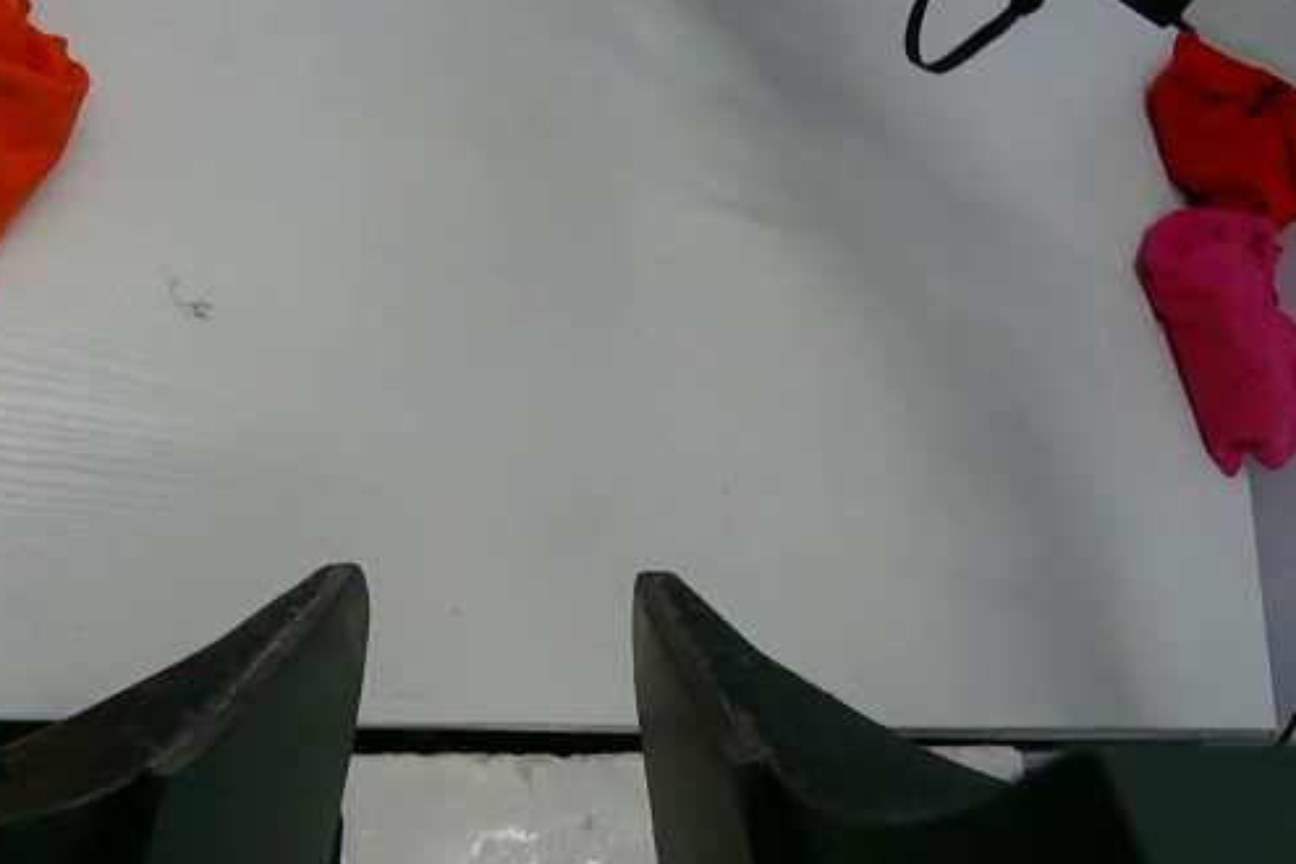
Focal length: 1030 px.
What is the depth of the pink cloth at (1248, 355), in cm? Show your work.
Physical size ≈ 20.2 cm
Edges: (1186, 210), (1292, 455)
Size in the image = sqrt((1292 - 1186)^2 + (455 - 210)^2) = 267 px
Distance from the camera = focal length * physical size / size in the image = 1030 * 20.2 / 267 = 77.9 cm
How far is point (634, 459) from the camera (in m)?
0.45
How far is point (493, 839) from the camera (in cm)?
37.9
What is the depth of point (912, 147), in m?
0.60
